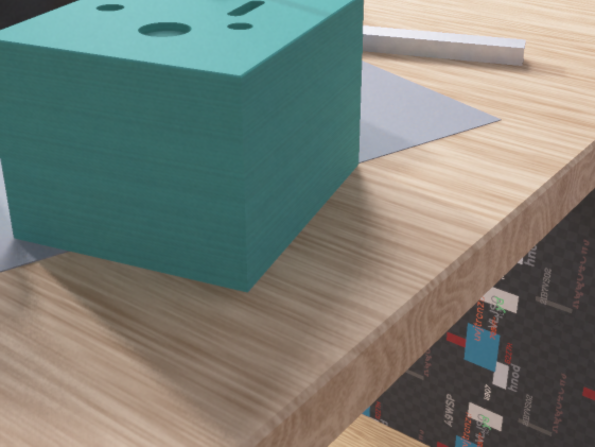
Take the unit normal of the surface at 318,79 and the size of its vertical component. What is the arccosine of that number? 90 deg
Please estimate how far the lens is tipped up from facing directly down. 61 deg
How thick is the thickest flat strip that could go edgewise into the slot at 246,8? 7 millimeters
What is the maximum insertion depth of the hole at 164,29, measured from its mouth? 3 millimeters
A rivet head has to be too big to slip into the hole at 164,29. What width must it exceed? 18 millimeters
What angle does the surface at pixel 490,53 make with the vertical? 0 deg
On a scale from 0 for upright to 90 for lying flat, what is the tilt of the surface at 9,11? 0 deg
